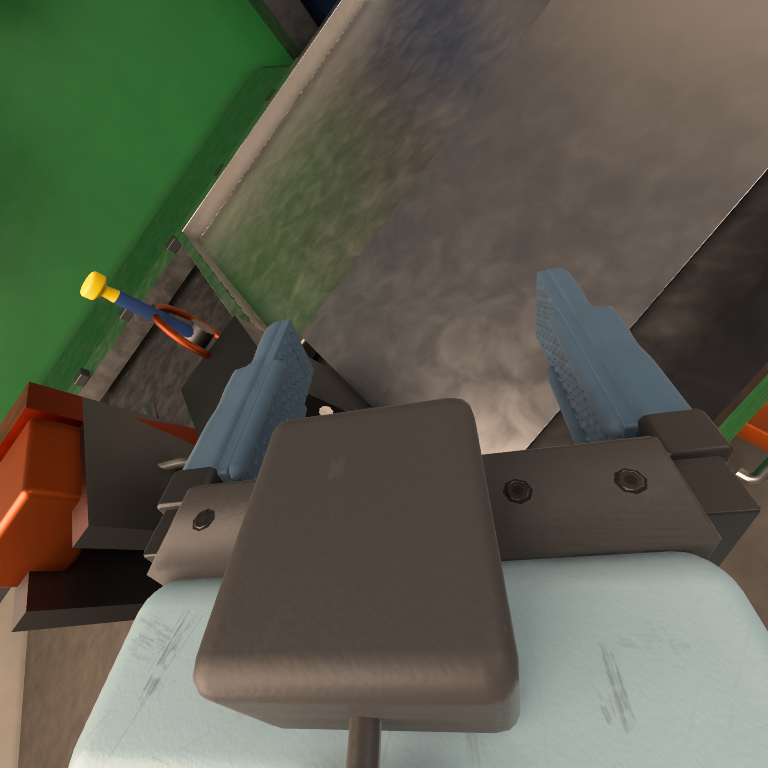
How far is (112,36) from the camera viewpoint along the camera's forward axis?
5.255ft

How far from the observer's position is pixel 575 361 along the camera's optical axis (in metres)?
0.102

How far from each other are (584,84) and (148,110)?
6.525 ft

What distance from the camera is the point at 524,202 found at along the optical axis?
0.611 metres

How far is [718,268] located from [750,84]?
261mm

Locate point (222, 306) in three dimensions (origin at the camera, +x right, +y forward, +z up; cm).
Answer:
(-50.1, 119.4, 24.1)

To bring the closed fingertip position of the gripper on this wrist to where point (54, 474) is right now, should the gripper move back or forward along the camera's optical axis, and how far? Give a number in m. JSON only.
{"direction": "forward", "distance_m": 0.266}

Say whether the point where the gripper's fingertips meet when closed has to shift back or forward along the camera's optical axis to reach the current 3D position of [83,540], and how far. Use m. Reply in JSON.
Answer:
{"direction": "forward", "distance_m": 0.236}

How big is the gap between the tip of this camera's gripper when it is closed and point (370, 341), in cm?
53.4

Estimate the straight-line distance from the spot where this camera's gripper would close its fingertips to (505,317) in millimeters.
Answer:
454

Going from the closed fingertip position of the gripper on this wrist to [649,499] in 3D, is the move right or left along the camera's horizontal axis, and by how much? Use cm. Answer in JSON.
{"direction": "right", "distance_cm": 3.0}

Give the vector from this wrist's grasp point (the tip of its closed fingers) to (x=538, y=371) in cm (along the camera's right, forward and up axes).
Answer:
(19.9, 36.9, -0.6)

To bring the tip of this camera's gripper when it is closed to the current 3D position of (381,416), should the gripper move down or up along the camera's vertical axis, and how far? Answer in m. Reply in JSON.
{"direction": "down", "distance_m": 0.028}

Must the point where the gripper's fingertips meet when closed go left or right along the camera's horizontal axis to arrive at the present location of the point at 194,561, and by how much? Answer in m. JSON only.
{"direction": "left", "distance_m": 0.047}

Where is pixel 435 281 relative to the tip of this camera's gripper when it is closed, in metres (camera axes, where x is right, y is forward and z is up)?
(0.076, 0.497, 0.150)

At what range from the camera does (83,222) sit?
186.0 centimetres

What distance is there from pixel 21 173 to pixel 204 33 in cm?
101.9

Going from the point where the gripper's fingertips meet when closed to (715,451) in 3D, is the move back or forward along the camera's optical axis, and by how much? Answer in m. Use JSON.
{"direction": "back", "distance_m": 0.084}

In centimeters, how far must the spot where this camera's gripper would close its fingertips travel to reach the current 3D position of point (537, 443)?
41.1

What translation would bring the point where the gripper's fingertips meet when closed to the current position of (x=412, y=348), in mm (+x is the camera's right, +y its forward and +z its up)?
(36, 481, 35)
